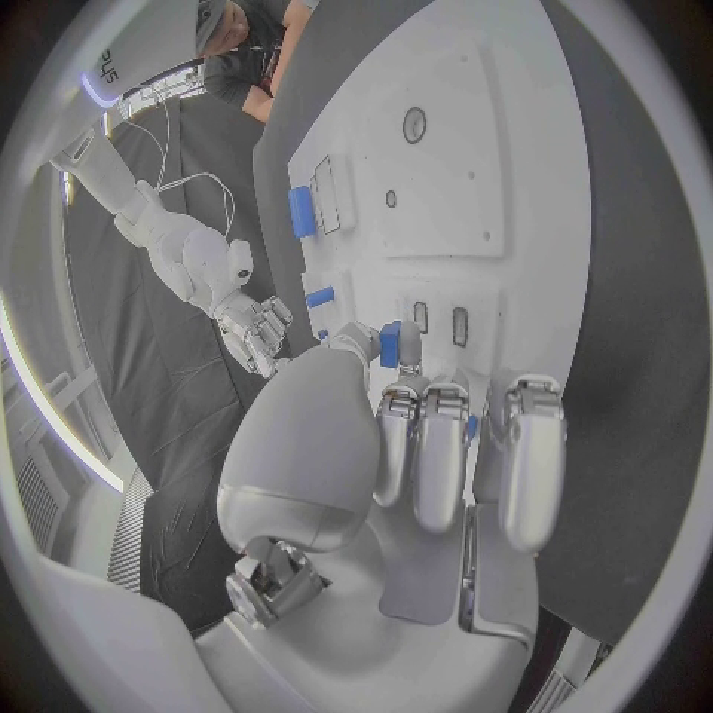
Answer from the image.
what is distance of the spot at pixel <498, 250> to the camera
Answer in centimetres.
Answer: The depth is 9.1 cm.
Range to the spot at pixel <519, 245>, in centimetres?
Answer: The camera is 8.6 cm from the spot at pixel <519, 245>.
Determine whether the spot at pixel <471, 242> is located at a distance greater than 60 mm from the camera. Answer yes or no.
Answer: Yes
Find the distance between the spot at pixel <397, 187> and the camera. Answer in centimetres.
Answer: Around 13.1 cm.
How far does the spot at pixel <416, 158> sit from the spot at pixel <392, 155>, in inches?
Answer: approx 0.9 in
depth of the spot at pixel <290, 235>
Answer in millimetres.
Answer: It's roughly 377 mm from the lens.
